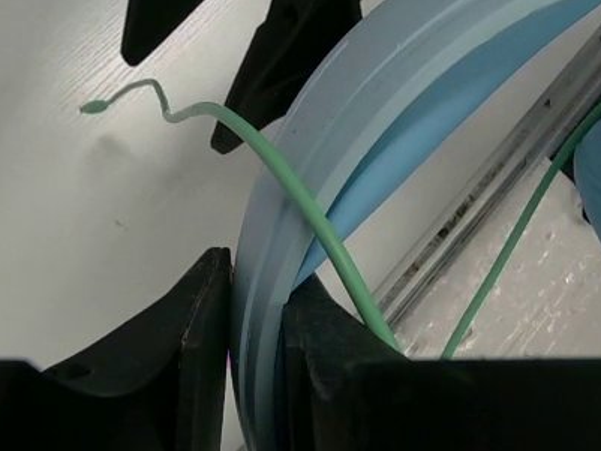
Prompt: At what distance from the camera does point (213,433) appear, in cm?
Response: 10.7 cm

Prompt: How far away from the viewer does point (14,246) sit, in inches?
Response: 17.0 in

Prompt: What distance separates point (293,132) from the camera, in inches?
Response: 4.7 in

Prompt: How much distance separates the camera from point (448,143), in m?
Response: 0.512 m

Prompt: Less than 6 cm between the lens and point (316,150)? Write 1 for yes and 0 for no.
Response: 0

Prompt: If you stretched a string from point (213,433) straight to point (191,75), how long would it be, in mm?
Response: 397 mm

